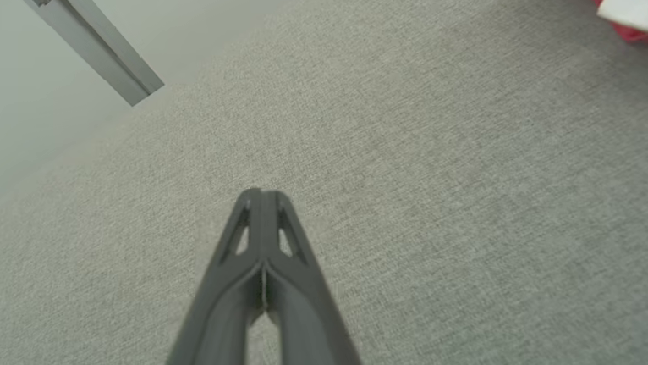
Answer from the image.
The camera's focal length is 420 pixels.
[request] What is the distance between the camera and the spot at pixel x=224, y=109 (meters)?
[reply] ~0.299 m.
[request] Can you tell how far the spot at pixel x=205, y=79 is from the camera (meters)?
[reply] ~0.361 m.
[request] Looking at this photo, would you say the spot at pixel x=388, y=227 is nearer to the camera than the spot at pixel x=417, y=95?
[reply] Yes.
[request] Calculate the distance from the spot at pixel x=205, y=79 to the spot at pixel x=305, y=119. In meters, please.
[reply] ~0.155 m.
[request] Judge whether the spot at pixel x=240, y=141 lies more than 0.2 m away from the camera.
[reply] Yes.
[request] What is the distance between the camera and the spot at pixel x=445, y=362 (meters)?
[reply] ~0.151 m.
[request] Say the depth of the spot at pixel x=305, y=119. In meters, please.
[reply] ~0.251 m.
